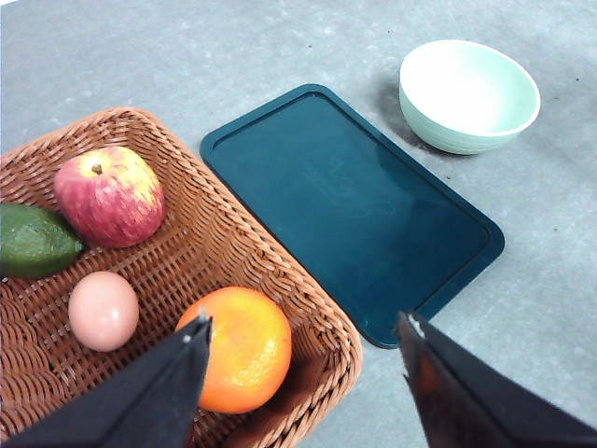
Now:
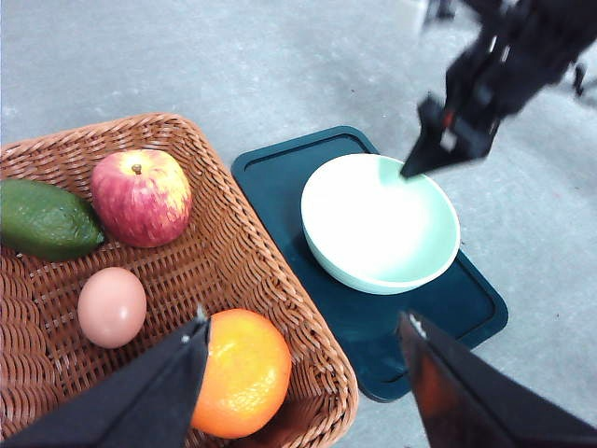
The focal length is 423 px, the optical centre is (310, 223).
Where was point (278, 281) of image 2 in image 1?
[263, 252]
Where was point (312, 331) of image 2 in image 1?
[304, 294]
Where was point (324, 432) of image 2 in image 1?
[332, 388]
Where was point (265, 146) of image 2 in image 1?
[230, 120]
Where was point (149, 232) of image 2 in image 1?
[125, 230]
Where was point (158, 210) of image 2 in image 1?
[127, 206]
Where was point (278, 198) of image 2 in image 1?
[253, 171]
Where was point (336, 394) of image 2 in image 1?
[339, 349]
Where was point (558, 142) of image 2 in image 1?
[530, 55]
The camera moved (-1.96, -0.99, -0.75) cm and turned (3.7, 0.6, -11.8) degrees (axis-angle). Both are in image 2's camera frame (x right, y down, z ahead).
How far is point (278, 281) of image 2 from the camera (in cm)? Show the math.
Same point in image 1: (263, 252)
Lens distortion: small
With the camera's turn undone = (263, 252) rotated by (-3.7, -0.6, 11.8) degrees = (250, 269)
Shift in x = 250 − 278 = -28 px
Pixels from centre = 250 − 310 = -60 px
Depth = (focal length × move right − pixels from centre × move ahead) / shift = (423 × (-1.96) − (-60) × (-0.75)) / (-28) = (-829.08 − 45) / (-28) = -874.08 / (-28) = 31.2 cm
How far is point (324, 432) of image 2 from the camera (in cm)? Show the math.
Same point in image 1: (332, 388)
Lens distortion: small
With the camera's turn undone = (332, 388) rotated by (-3.7, -0.6, 11.8) degrees = (290, 421)
Shift in x = 290 − 324 = -34 px
Pixels from centre = 290 − 310 = -20 px
Depth = (focal length × move right − pixels from centre × move ahead) / shift = (423 × (-1.96) − (-20) × (-0.75)) / (-34) = (-829.08 − 15) / (-34) = -844.08 / (-34) = 24.8 cm
